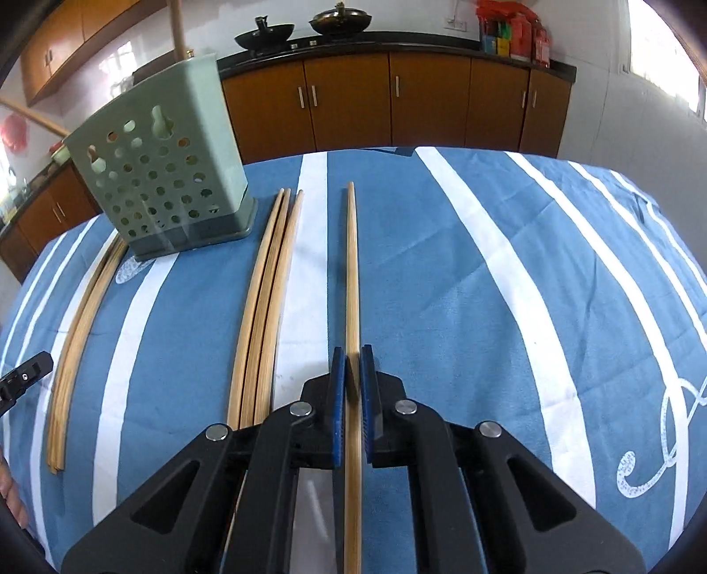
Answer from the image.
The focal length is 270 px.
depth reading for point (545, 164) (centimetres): 28.0
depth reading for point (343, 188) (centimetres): 23.4
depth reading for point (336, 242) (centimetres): 18.7
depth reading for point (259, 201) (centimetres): 23.3
